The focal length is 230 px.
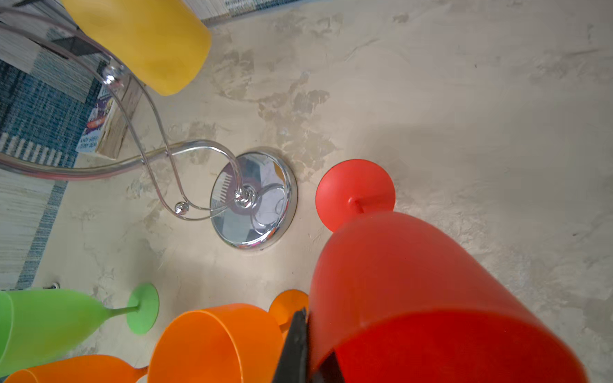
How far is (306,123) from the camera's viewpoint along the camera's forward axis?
372 millimetres

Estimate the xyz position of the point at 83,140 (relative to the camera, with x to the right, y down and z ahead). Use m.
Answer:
(-0.519, -0.111, 0.545)

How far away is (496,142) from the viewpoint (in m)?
0.28

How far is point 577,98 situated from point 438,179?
163 millimetres

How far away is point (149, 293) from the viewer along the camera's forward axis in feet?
1.29

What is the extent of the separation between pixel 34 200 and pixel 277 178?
2.204 feet

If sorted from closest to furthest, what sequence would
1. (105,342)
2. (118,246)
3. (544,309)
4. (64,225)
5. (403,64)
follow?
(544,309) < (403,64) < (105,342) < (118,246) < (64,225)

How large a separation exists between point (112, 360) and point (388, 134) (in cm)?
42.8

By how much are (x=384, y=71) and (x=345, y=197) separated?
229 millimetres

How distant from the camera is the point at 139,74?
0.21 meters

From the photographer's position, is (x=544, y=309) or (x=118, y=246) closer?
(x=544, y=309)

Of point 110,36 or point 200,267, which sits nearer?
point 110,36

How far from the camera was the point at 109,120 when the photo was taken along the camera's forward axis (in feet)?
1.65

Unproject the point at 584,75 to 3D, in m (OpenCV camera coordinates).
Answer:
(0.312, -0.122, 0.263)

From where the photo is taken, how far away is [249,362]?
150 millimetres

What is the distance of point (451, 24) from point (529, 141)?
186mm

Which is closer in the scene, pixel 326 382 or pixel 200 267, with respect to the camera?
pixel 326 382

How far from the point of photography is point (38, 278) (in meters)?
0.52

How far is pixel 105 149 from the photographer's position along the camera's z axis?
49.8 centimetres

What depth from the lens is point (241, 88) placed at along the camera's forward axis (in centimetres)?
44.0

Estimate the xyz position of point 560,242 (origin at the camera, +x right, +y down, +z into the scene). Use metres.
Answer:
(0.257, 0.048, 0.234)

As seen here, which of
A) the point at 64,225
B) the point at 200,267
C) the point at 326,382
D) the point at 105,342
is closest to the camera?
the point at 326,382

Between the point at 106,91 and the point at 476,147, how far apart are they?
756 millimetres
